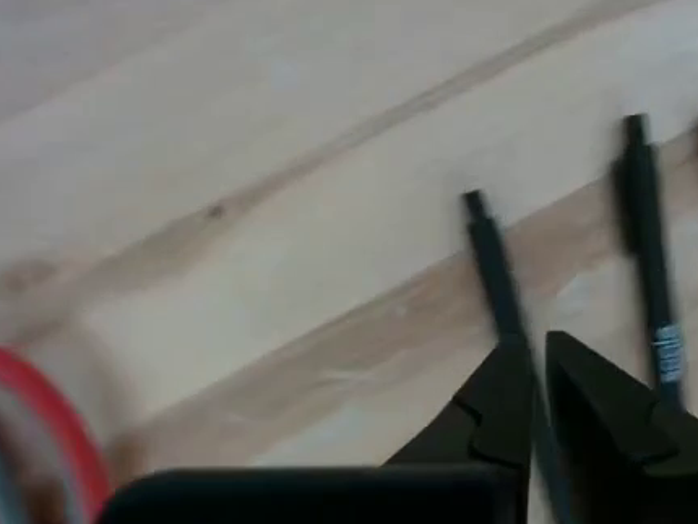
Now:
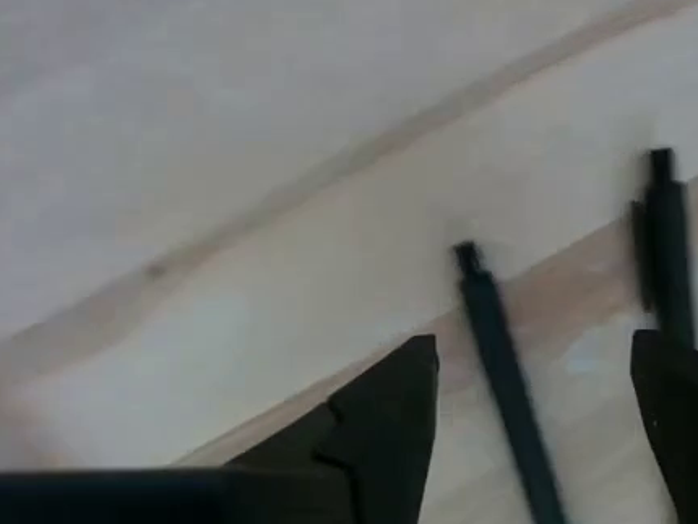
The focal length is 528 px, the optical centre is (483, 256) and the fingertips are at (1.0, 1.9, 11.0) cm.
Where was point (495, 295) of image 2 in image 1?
[497, 240]
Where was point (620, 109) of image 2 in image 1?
[602, 82]
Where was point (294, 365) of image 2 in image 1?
[326, 297]
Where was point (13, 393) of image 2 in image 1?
[83, 320]
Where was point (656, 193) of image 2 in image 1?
[633, 152]
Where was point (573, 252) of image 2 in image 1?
[565, 204]
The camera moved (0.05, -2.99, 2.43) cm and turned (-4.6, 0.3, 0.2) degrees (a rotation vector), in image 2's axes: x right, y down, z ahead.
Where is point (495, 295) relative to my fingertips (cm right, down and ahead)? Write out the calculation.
Match in image 1: (497, 240)
Lens distortion: small
Corrected for the turn = (497, 240) rotated by (4.6, -0.3, -0.2) degrees = (494, 197)
Parallax in y = 197 − 295 = -98 px
Pixels from centre = 197 − 256 = -59 px
Depth = (focal length × move down − pixels from centre × move ahead) / parallax = (528 × (-2.99) − (-59) × 2.43) / (-98) = (-1578.72 − (-143.37)) / (-98) = -1435.35 / (-98) = 14.6 cm
Right of the camera = (x − centre x) × depth / focal length = (495 − 483) × 14.6 / 528 = 0.3 cm
Down from the camera = (y − centre y) × depth / focal length = (295 − 256) × 14.6 / 528 = 1.1 cm
From the fingertips = (right, down, depth) − fingertips = (0.3, 1.1, 14.6) − (1.0, 1.9, 11.0) = (-0.7, -0.8, 3.6) cm
Would the fingertips close on that exact spot? no
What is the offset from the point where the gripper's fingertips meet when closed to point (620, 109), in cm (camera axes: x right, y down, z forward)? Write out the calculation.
Match in image 1: (602, 82)
Lens distortion: small
Corrected for the turn = (602, 82) rotated by (4.6, -0.3, -0.2) degrees = (602, 33)
Parallax in y = 33 − 109 = -76 px
Pixels from centre = 33 − 256 = -223 px
Depth = (focal length × move down − pixels from centre × move ahead) / parallax = (528 × (-2.99) − (-223) × 2.43) / (-76) = (-1578.72 − (-541.89)) / (-76) = -1036.83 / (-76) = 13.6 cm
Right of the camera = (x − centre x) × depth / focal length = (620 − 483) × 13.6 / 528 = 3.5 cm
Down from the camera = (y − centre y) × depth / focal length = (109 − 256) × 13.6 / 528 = -3.8 cm
From the fingertips = (right, down, depth) − fingertips = (3.5, -3.8, 13.6) − (1.0, 1.9, 11.0) = (2.5, -5.7, 2.6) cm
Would the fingertips close on that exact spot? no
